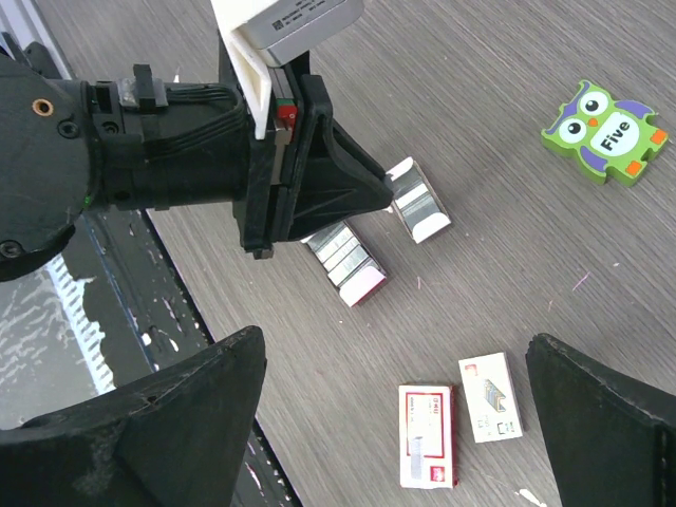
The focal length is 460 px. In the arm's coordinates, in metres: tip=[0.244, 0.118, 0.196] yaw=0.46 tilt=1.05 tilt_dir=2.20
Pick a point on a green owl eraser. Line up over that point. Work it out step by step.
Green owl eraser: at (603, 132)
Going straight down, the gripper lands at: (468, 321)
Offset right in the picture ≈ 0.096 m
Offset up in the picture ≈ 0.123 m
Picture right, in the arm's axes = (cos(yaw), sin(yaw)) = (cos(0.46), sin(0.46)) = (0.896, 0.444)
Picture up, in the arm's axes = (-sin(yaw), cos(yaw)) = (-0.444, 0.896)
Move = offset right * picture right + offset up * picture up = 0.096 * (0.896, 0.444) + 0.123 * (-0.444, 0.896) = (0.031, 0.153) m
Goal = tip + move = (0.244, 0.118) + (0.031, 0.153) = (0.275, 0.271) m
Length of the move = sqrt(0.031^2 + 0.153^2) = 0.156 m
Already lined up (within 0.02 m)? 0.156 >= 0.02, so no
